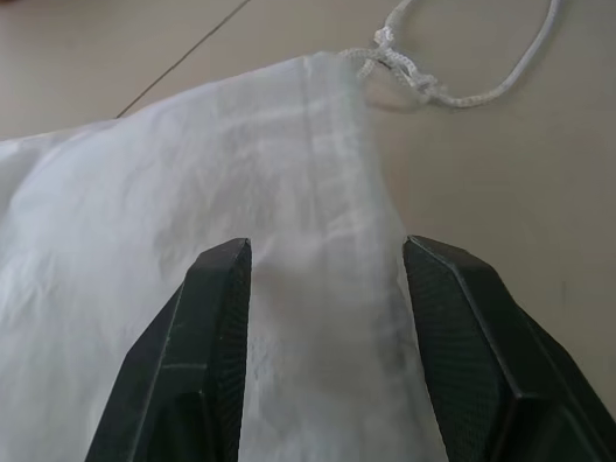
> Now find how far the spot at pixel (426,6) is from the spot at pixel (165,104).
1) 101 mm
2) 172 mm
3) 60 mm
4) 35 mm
1
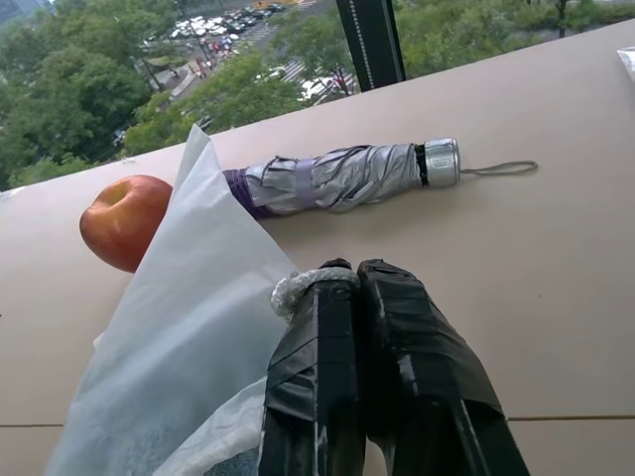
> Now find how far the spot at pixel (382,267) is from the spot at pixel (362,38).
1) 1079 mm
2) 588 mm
2
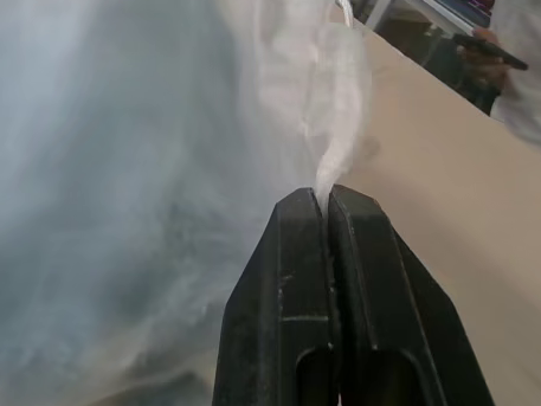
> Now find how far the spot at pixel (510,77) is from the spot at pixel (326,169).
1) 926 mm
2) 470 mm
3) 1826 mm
1
